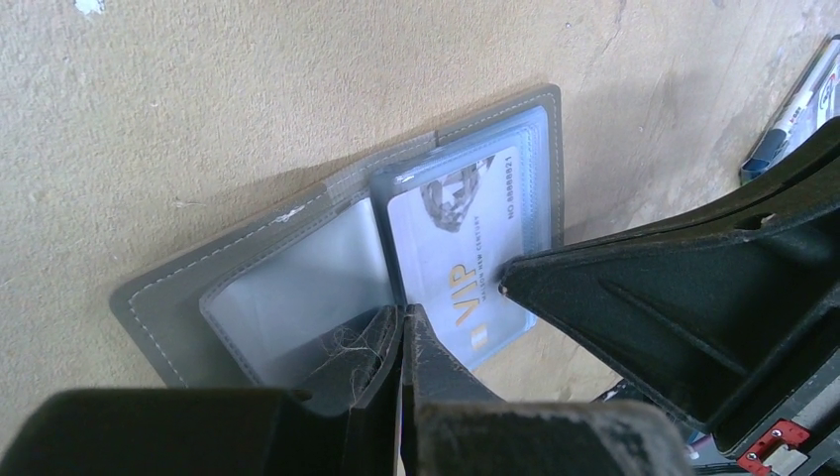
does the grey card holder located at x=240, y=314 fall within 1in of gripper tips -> no
